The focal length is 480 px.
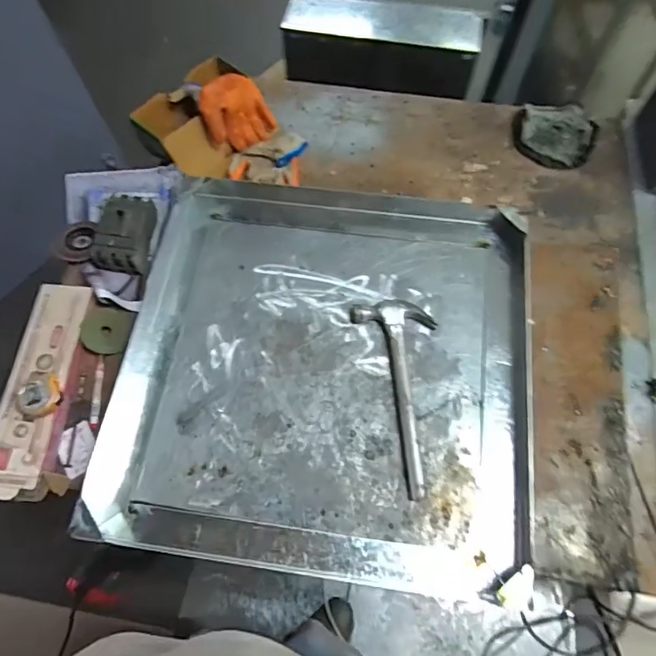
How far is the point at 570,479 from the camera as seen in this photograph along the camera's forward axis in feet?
2.27

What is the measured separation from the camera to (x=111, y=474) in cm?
72.1

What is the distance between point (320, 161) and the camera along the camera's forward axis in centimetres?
98.7

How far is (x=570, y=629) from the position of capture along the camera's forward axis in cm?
118.4

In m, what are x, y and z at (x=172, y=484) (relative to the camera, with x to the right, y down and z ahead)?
(-0.229, 0.232, 0.705)

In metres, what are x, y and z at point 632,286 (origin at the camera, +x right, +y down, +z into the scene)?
(0.537, -0.073, 0.842)

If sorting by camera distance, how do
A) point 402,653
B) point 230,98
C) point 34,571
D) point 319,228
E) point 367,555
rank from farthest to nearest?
point 34,571, point 402,653, point 230,98, point 319,228, point 367,555

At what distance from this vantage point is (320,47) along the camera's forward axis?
131.8 centimetres

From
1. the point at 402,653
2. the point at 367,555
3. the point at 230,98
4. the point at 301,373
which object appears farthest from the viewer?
the point at 402,653

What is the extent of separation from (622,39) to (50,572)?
2.76m

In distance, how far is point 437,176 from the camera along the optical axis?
0.96 m

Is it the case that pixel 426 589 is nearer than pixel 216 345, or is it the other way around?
pixel 216 345

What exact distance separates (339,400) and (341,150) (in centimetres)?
54.7

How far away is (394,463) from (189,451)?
0.31m

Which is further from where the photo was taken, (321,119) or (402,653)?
(402,653)

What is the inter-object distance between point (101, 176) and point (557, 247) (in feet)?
2.84

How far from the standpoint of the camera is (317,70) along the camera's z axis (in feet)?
4.46

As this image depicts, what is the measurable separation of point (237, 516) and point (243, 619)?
0.73 meters

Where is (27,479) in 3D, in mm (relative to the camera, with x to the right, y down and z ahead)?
(-431, 217, 685)

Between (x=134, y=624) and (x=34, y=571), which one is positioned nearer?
(x=134, y=624)

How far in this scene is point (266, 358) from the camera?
0.78 m

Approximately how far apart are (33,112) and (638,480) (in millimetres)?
2509

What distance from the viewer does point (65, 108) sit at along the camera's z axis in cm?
217.0
